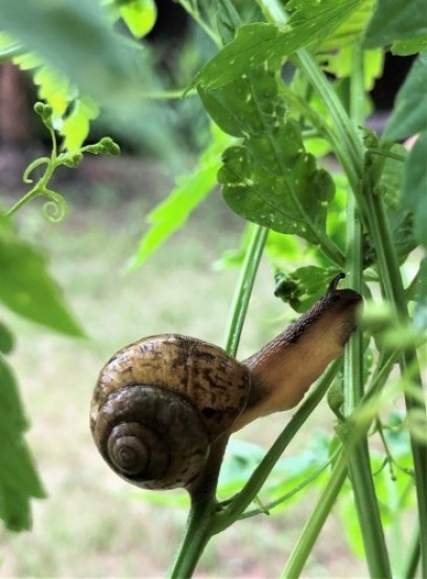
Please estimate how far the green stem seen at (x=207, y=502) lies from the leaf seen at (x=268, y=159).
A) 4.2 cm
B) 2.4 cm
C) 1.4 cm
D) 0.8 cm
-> A) 4.2 cm
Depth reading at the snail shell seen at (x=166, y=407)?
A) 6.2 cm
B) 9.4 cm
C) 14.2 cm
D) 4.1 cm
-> C) 14.2 cm
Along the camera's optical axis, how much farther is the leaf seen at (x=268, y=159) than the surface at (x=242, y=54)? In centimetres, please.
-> 2.2 cm.
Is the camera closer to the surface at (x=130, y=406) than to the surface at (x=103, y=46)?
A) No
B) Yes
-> A) No
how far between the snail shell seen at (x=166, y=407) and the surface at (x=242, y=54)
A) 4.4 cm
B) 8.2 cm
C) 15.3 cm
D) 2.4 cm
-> A) 4.4 cm
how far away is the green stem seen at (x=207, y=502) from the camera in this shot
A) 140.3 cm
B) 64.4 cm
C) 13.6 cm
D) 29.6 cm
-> C) 13.6 cm
